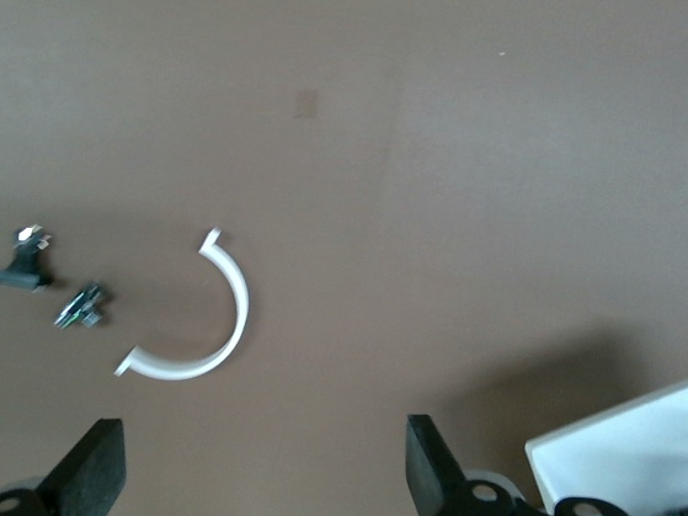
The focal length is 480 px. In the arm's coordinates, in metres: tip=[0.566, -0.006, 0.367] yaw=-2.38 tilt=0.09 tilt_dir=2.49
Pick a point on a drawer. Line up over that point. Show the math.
Drawer: pixel (620, 462)
Spot straight below the gripper: (284, 245)
Offset right in the image ≈ 0.295 m
Offset up in the image ≈ -0.173 m
Image right, in the arm's axes = (cos(yaw), sin(yaw)) = (cos(-2.38), sin(-2.38)) = (-0.724, -0.690)
Image up, in the arm's axes = (-sin(yaw), cos(yaw)) = (0.690, -0.724)
Move = offset right × image right + offset up × image up = 0.295 × (-0.724, -0.690) + (-0.173) × (0.690, -0.724) = (-0.333, -0.078) m
Goal = tip + move = (0.566, -0.006) + (-0.333, -0.078) = (0.233, -0.084) m
Distance to move = √((-0.333)² + (-0.078)²) = 0.342 m
Lined up already (within 0.02 m)? 0.342 ≥ 0.02, so no
